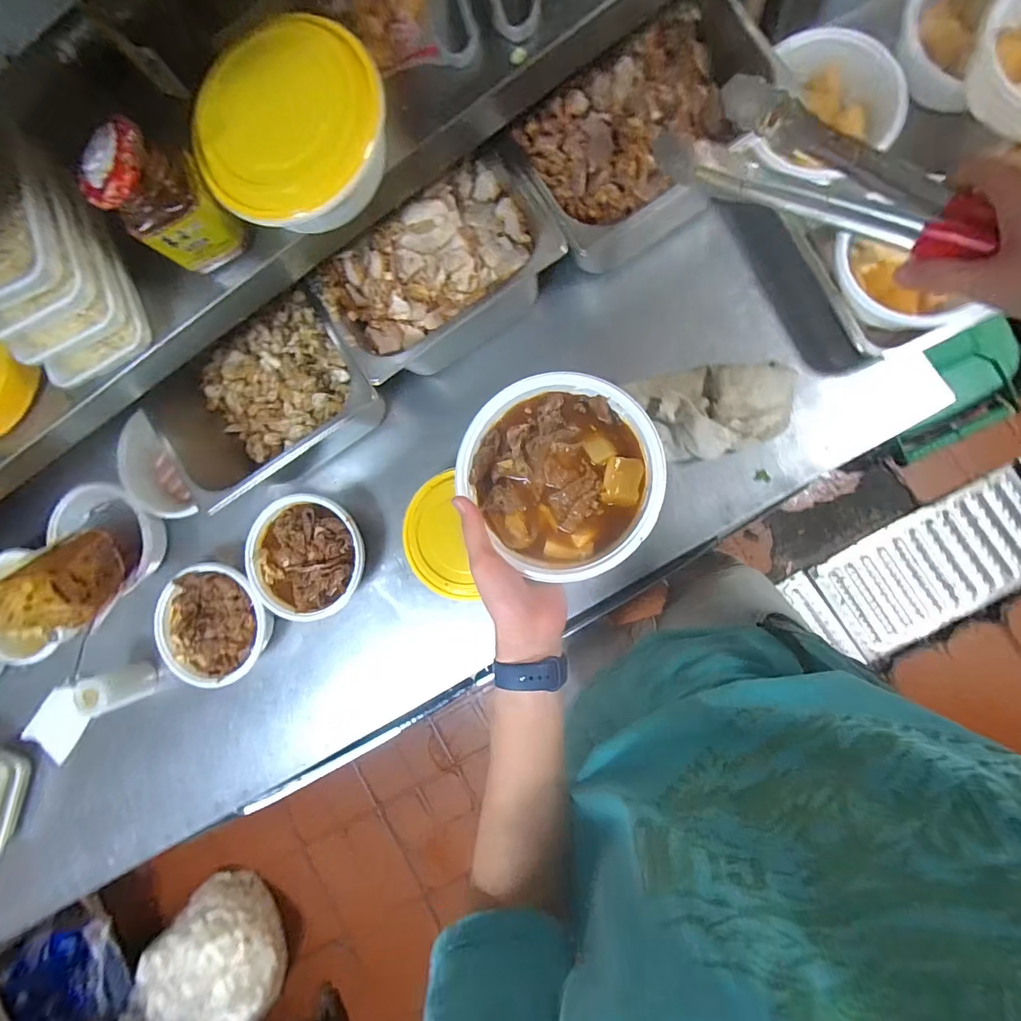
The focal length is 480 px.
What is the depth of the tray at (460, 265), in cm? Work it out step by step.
Opposite edges: (345, 340), (542, 202)
True size ≈ 29.7 cm
Size in the image = √((542 - 345)² + (340 - 202)²) = 241 px
Depth = focal length · true size / size in the image = 480 · 29.7 / 241 = 59.2 cm
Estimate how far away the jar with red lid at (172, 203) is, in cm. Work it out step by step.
Opposite edges: (85, 145), (244, 250)
True size ≈ 16.5 cm
Size in the image = √((244 - 85)² + (250 - 145)²) = 191 px
Depth = focal length · true size / size in the image = 480 · 16.5 / 191 = 41.5 cm
